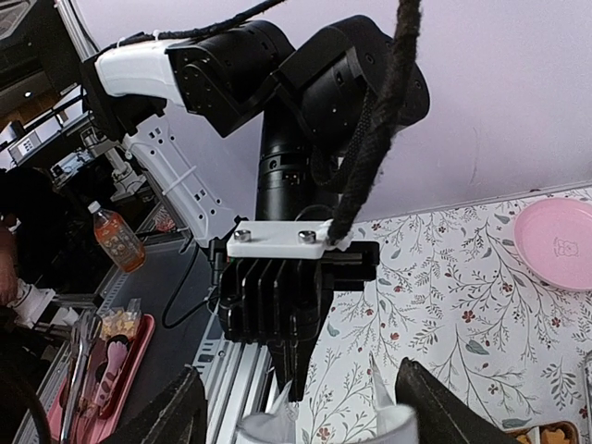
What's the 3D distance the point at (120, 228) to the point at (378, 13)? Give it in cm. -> 72.1
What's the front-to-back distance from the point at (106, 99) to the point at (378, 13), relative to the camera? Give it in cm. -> 9.0
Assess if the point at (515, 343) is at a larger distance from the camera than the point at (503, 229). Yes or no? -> No.
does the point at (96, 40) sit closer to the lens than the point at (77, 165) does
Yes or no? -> Yes.
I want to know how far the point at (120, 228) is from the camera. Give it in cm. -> 70.0
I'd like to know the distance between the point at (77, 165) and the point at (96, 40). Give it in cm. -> 367.4
